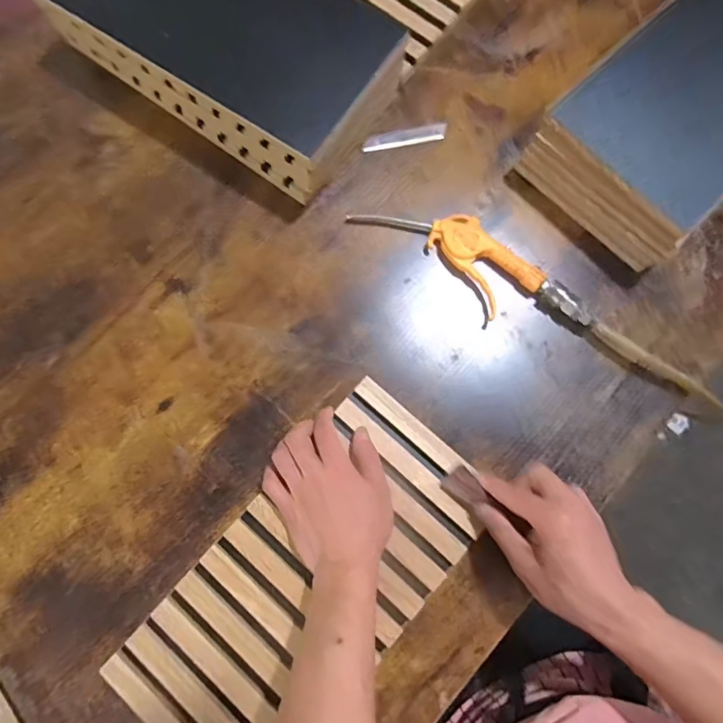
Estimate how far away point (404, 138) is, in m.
0.548
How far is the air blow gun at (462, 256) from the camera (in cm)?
51.1
